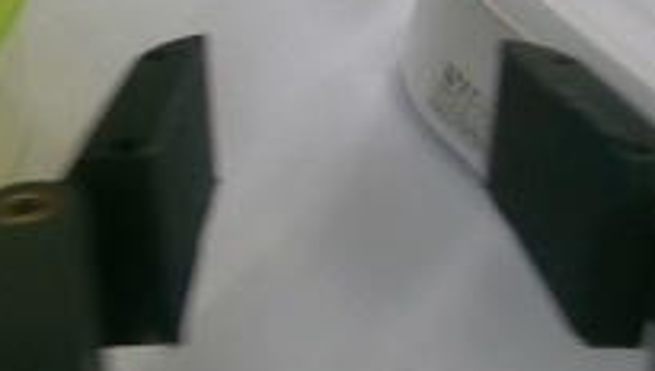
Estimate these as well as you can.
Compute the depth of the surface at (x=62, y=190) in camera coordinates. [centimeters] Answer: 8.1
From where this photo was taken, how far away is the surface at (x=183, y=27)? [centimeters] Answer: 17.4
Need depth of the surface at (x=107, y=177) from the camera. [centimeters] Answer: 8.3
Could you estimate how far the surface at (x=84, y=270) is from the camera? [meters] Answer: 0.071
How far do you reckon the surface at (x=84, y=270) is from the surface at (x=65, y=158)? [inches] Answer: 3.6
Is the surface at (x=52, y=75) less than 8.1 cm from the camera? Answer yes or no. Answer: no
